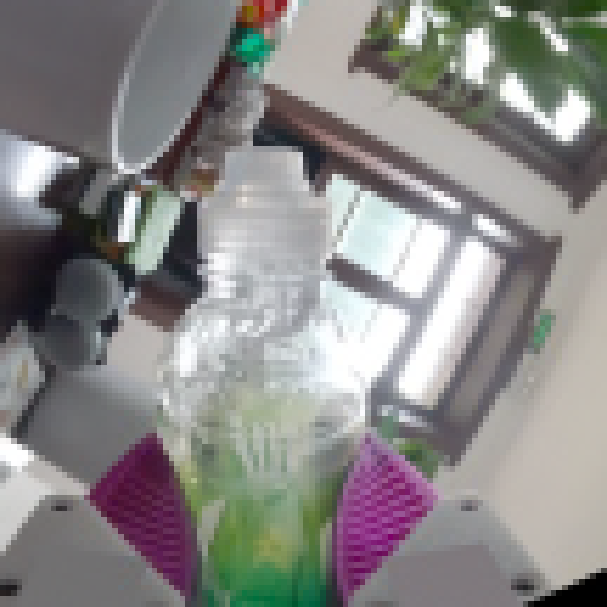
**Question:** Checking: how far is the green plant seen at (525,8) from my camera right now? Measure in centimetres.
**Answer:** 45 centimetres

